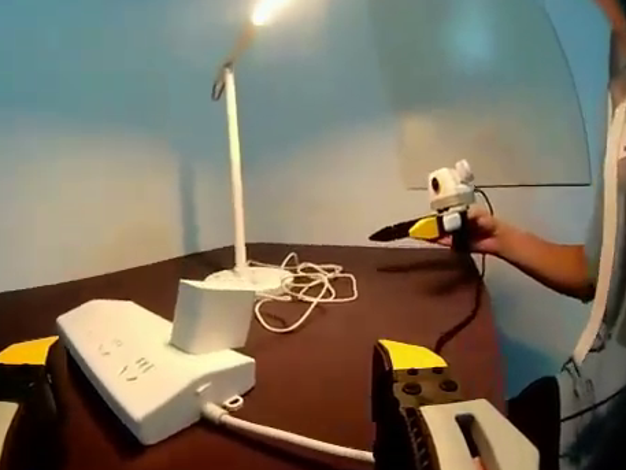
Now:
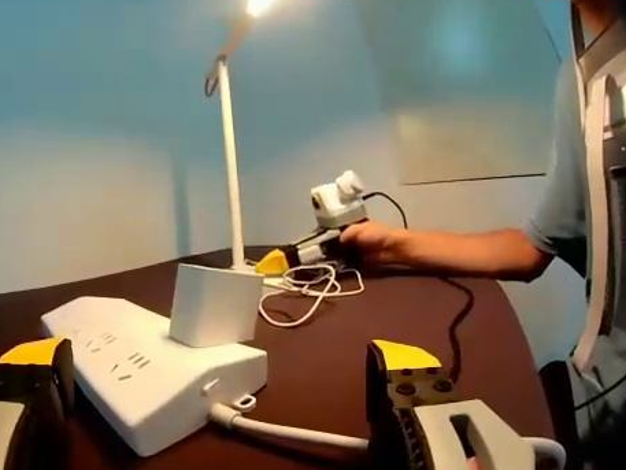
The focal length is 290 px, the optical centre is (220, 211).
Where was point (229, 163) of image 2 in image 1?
[233, 170]
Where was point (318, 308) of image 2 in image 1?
[311, 314]
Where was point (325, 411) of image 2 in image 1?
[303, 414]
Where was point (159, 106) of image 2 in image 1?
[167, 106]
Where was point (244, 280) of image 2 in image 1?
[237, 294]
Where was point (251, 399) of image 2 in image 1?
[239, 399]
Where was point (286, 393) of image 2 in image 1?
[273, 396]
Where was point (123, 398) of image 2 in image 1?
[131, 396]
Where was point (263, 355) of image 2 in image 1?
[252, 362]
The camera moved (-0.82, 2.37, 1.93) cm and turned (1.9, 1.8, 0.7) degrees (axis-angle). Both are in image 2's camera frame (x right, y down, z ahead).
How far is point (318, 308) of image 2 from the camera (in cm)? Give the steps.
Match in image 1: (311, 314)
Lens distortion: too large to triangulate
Depth ≈ 30.6 cm
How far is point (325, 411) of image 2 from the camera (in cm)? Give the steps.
Match in image 1: (303, 414)
Lens distortion: too large to triangulate
Depth ≈ 12.9 cm
